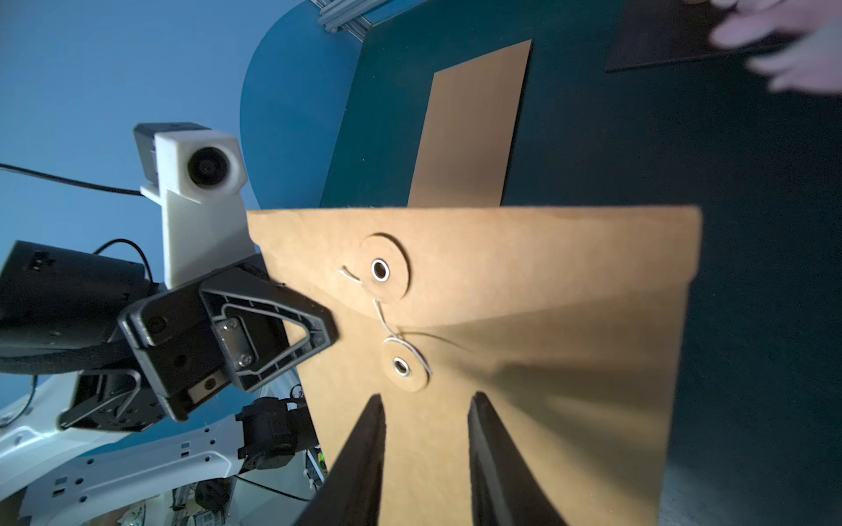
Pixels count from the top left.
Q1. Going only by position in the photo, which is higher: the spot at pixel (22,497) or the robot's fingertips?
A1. The robot's fingertips.

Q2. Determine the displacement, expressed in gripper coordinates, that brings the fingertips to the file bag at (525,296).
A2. Right 29 mm, up 39 mm, forward 6 mm.

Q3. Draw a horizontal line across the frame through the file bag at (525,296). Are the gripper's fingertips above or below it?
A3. Below.

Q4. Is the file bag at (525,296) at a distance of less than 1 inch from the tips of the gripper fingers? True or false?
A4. False.

